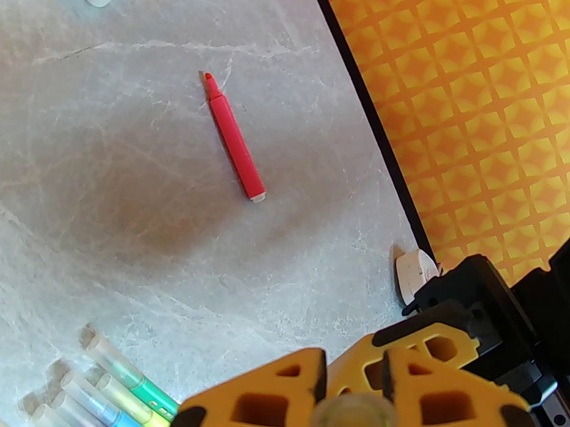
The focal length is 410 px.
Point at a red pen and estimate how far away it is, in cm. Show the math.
Position in the image: (218, 101)
Opposite edges: (205, 73), (259, 201)
Size in the image = √((259 − 205)² + (201 − 73)²) = 139 px
Physical size ≈ 12.4 cm
Depth = focal length × physical size / size in the image = 410 × 12.4 / 139 = 36.6 cm
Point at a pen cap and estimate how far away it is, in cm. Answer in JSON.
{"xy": [101, 351], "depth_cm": 17.9}
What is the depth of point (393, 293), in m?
0.560
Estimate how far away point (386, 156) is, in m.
0.720
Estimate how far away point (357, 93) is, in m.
0.708
